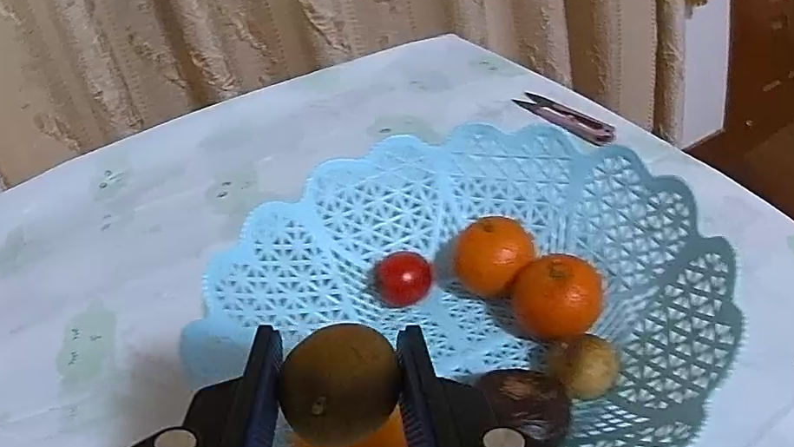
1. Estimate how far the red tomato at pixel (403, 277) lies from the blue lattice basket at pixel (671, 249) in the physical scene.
Approximately 0.123 metres.
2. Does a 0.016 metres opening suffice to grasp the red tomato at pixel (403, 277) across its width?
No.
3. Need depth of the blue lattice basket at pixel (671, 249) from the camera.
Close to 0.191 metres.
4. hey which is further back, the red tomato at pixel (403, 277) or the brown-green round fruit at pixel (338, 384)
The red tomato is more distant.
